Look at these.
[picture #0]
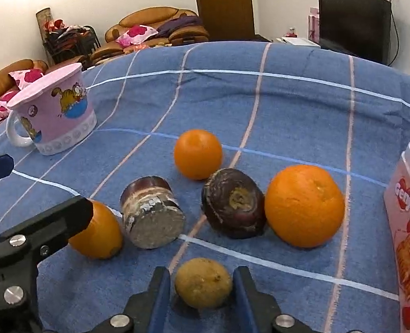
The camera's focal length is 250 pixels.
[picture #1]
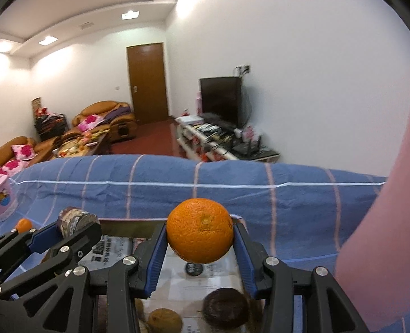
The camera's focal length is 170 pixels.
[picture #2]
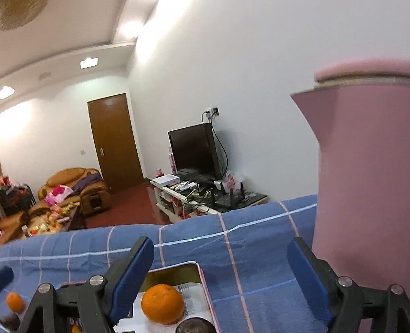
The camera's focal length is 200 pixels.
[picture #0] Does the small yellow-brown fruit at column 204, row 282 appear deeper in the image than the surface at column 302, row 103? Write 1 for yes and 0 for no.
0

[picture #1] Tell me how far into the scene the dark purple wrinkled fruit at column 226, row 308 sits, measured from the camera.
It's about 0.095 m away.

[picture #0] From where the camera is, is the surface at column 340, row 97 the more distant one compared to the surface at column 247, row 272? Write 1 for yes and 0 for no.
1

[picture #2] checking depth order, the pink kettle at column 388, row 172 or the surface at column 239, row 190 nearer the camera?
I'd say the pink kettle at column 388, row 172.

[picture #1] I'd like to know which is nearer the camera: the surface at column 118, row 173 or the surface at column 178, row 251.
I'd say the surface at column 178, row 251.

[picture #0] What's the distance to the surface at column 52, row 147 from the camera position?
Close to 0.248 m.

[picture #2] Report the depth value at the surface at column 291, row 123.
It's 1.040 m away.

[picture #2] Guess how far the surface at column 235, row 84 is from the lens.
Roughly 1.339 m.

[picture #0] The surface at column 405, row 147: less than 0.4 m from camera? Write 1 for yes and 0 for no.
1

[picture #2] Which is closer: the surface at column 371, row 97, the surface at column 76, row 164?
The surface at column 371, row 97, it seems.

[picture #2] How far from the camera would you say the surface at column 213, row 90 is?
The camera is 1.564 m from the surface at column 213, row 90.

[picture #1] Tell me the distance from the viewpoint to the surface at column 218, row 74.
Looks like 1.783 m.

